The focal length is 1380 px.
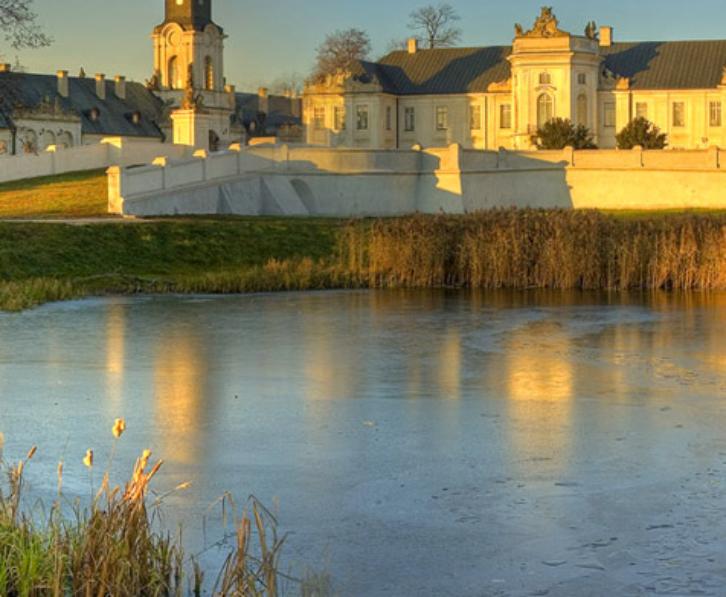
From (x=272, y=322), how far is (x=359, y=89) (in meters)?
56.6

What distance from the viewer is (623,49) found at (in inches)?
3033

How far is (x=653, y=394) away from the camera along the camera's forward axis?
48.7 ft

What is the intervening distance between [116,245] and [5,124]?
4090 centimetres

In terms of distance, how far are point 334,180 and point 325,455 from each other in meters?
35.4

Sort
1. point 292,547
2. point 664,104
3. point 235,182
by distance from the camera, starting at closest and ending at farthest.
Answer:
point 292,547 < point 235,182 < point 664,104

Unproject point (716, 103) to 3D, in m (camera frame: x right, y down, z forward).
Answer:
(18.11, -10.06, 72.20)

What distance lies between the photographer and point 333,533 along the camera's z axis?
8.92m

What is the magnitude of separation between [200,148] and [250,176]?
8318mm

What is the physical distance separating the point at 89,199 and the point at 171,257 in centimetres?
820

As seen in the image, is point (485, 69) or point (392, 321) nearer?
point (392, 321)

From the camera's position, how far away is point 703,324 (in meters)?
21.1

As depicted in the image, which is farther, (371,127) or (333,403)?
(371,127)

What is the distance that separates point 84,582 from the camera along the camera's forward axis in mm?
7151

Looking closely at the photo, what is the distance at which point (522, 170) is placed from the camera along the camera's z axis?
4770 cm

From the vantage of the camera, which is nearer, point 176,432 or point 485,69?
point 176,432

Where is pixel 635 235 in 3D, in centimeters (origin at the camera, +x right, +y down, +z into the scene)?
(533, -123, 2751)

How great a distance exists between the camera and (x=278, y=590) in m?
7.21

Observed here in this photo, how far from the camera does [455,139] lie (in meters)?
77.3

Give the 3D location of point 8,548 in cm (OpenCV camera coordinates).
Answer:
(-196, 138, 753)

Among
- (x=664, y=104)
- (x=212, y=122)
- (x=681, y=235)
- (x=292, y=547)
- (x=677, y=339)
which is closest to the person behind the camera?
(x=292, y=547)

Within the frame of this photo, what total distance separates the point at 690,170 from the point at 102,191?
18934mm

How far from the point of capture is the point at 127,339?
19.5m
